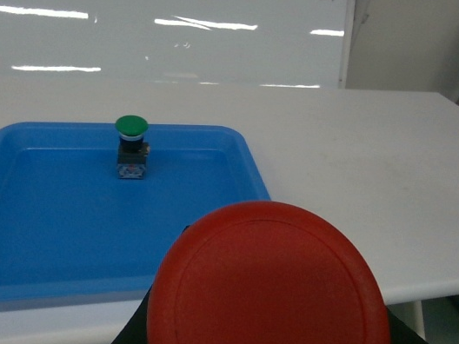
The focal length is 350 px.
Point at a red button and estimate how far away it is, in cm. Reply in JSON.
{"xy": [269, 291], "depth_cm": 6.9}
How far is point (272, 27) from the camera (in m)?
0.733
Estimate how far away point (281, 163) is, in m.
0.529
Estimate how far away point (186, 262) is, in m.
0.065
